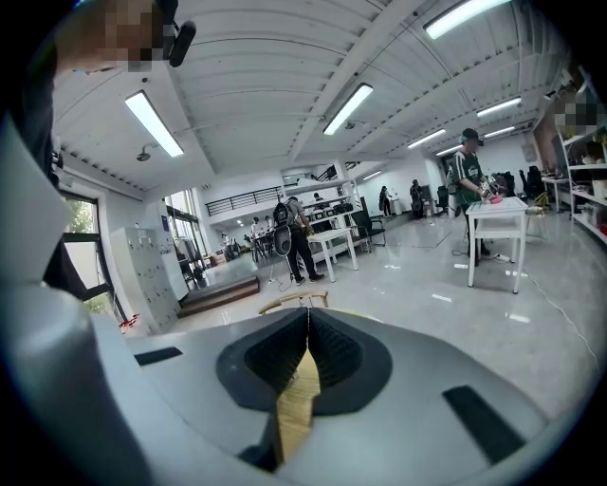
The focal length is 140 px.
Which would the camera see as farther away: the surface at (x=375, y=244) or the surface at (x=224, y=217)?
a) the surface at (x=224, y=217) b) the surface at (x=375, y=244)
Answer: a) the surface at (x=224, y=217)
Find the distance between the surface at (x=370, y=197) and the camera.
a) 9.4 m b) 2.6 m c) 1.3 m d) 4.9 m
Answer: d) 4.9 m
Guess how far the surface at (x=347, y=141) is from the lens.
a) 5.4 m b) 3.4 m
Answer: b) 3.4 m
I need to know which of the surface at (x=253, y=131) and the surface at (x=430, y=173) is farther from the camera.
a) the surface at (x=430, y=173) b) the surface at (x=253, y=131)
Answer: a) the surface at (x=430, y=173)
